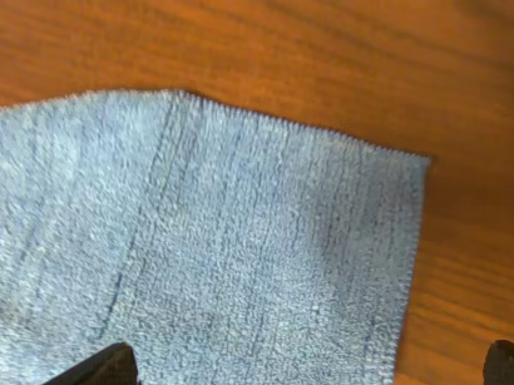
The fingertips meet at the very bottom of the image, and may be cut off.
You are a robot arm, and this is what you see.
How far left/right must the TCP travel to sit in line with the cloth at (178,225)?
That's 6.1 cm left.
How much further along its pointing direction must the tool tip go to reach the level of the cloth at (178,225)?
The cloth at (178,225): 10.5 cm.
